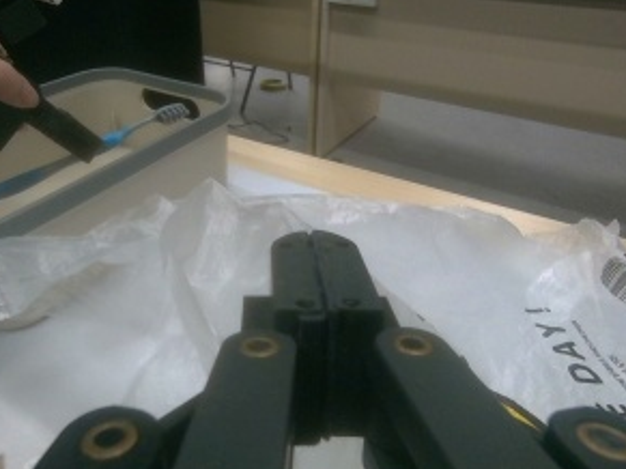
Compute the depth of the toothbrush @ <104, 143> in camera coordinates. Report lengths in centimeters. Its depth is about 37.3 cm.
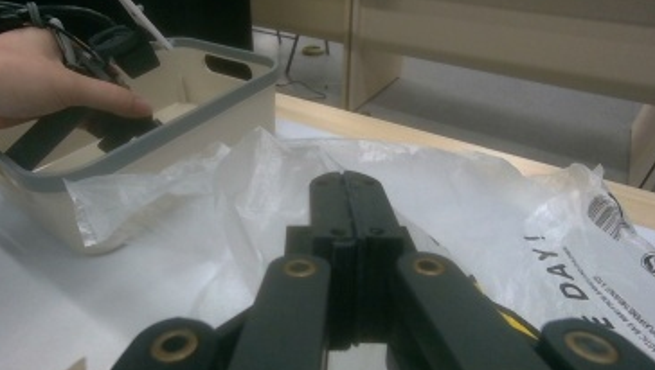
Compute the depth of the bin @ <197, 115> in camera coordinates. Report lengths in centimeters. Its depth is about 32.8 cm.
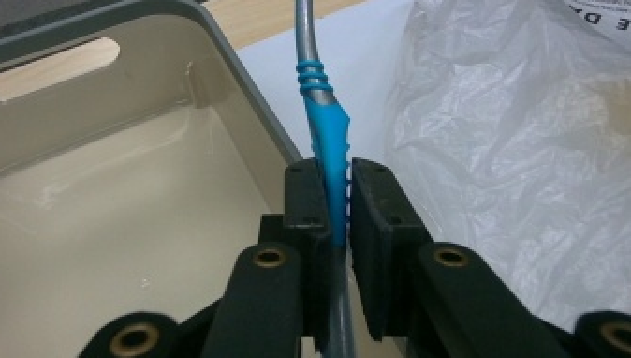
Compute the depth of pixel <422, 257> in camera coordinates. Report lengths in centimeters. Its depth is about 7.0 cm.
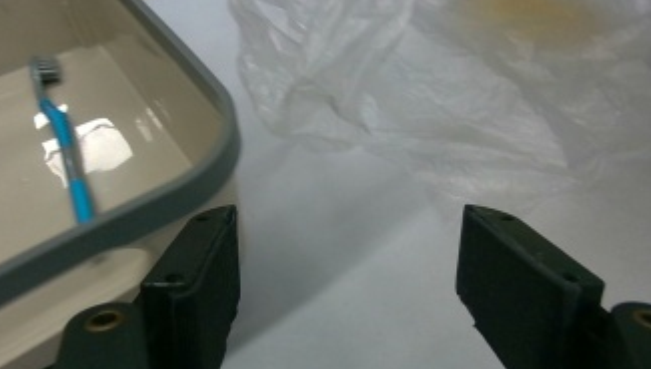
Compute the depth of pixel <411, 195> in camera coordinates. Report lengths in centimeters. Its depth is about 24.6 cm.
